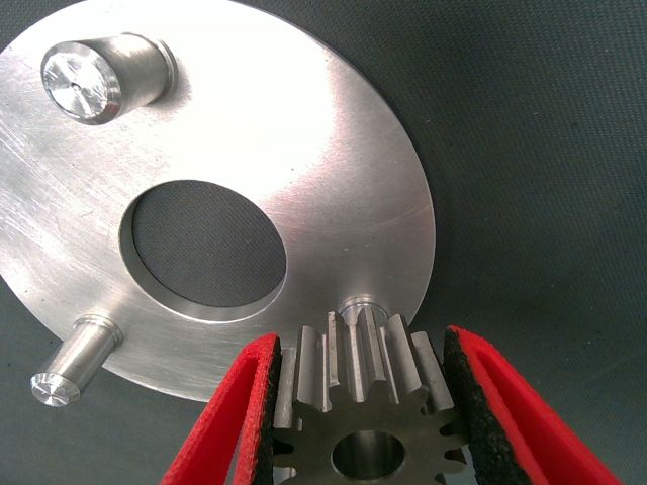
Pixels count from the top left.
measured distance the gear at (x=358, y=403) to the point at (x=387, y=149)	6.1 cm
measured distance the point at (x=36, y=308) to the disc at (x=303, y=131)	10.9 cm
measured distance the point at (x=578, y=212) to the point at (x=441, y=154)	4.5 cm
measured distance the point at (x=411, y=327) to the point at (x=254, y=230)	6.4 cm
distant one of the gear at (x=358, y=403), the disc at (x=303, y=131)	the disc
